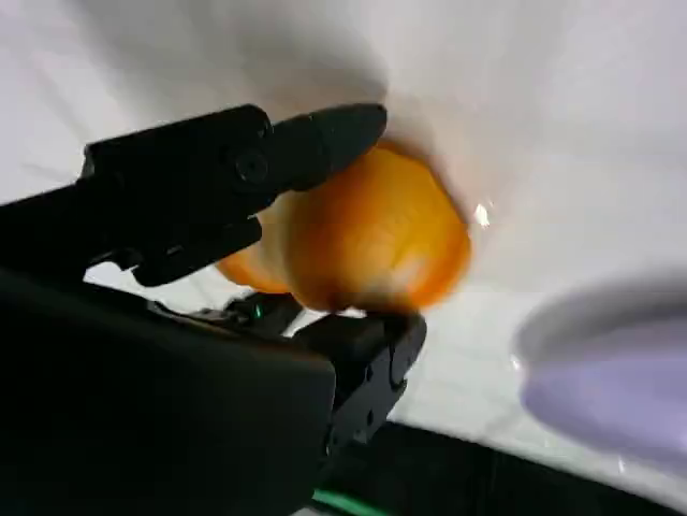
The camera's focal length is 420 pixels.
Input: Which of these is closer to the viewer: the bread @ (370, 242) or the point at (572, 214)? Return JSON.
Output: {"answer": "bread @ (370, 242)"}
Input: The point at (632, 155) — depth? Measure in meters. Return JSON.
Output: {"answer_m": 0.111}
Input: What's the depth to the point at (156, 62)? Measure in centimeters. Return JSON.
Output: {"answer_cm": 14.1}
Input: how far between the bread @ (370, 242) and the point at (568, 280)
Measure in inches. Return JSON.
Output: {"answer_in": 3.9}
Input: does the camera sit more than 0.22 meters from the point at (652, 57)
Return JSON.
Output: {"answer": false}
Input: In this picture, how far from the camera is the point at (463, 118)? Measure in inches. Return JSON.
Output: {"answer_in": 4.7}
